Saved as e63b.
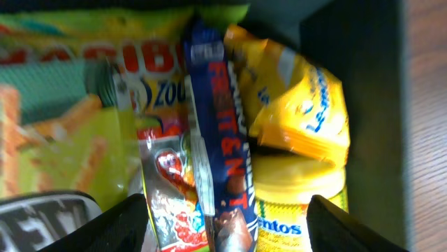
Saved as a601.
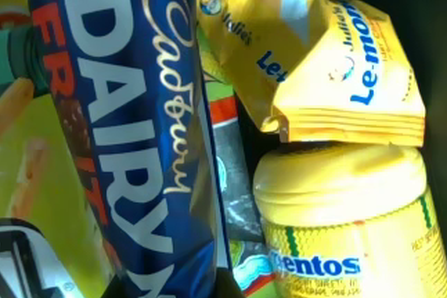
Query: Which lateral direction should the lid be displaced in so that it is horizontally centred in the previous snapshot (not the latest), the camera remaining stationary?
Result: left
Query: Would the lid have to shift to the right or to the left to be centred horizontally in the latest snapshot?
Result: left
